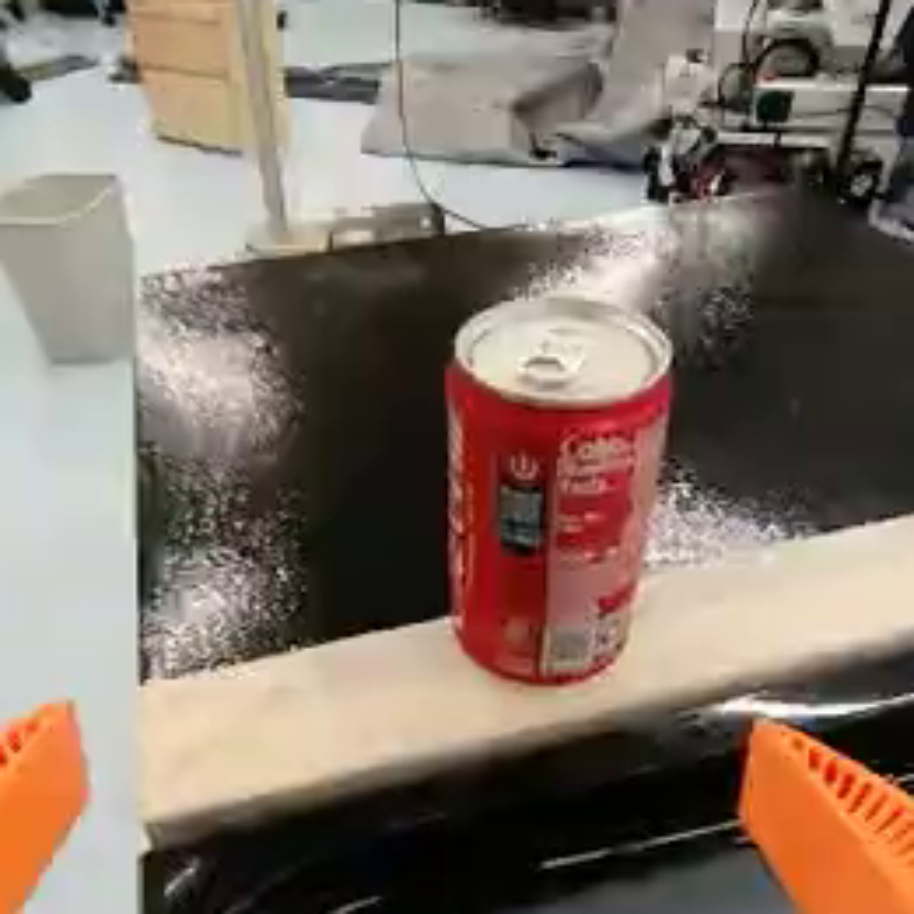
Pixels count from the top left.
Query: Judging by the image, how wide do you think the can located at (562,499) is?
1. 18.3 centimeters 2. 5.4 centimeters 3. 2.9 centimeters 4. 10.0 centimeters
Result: 2
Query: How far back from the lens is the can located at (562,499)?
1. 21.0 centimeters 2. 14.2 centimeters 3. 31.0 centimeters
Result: 1
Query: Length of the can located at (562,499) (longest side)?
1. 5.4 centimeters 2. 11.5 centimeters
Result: 2
